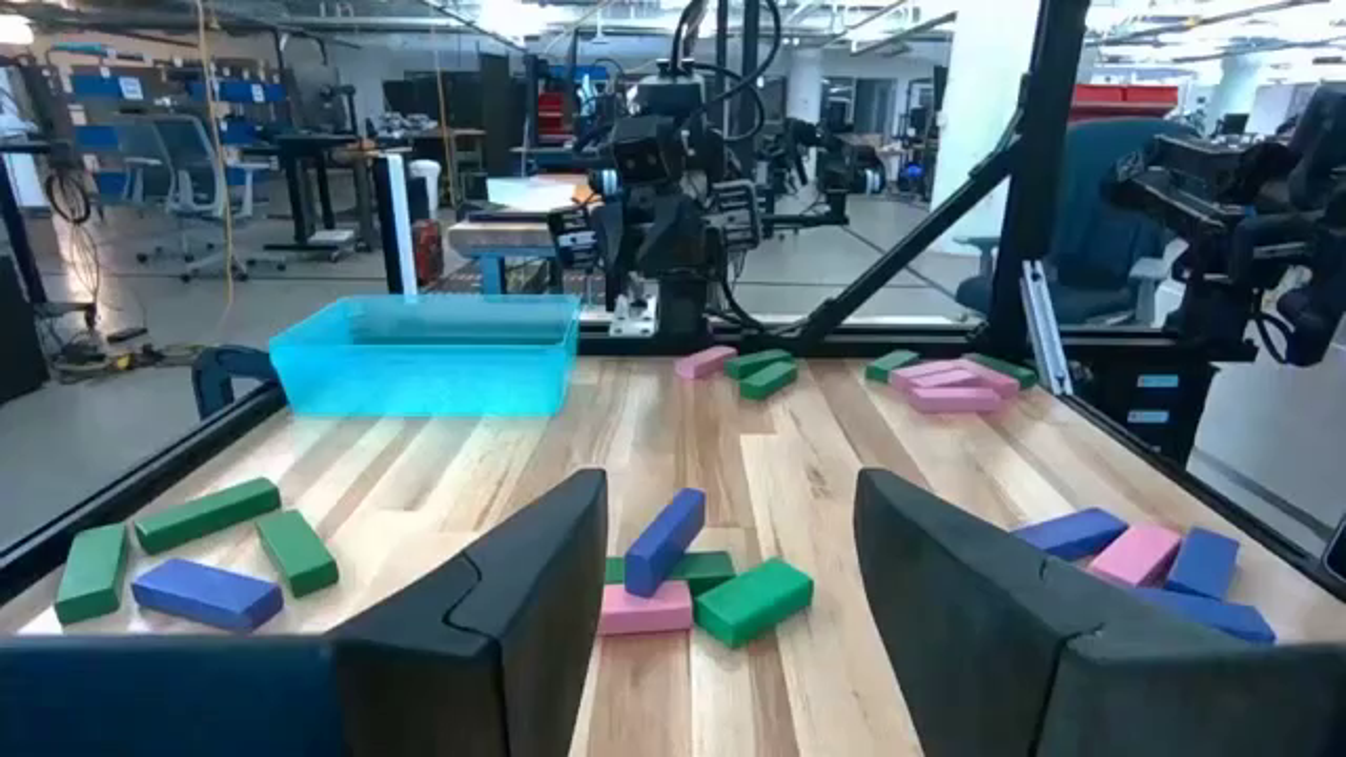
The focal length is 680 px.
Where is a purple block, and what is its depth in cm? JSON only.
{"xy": [190, 589], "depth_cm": 35.2}
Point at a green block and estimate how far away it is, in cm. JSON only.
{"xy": [245, 501], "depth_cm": 44.0}
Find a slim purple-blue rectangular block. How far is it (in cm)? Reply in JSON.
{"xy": [661, 545], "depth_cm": 36.2}
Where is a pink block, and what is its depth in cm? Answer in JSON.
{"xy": [1132, 560], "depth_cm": 38.1}
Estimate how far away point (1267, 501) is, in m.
2.195
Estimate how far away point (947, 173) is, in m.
4.165
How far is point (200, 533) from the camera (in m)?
0.422
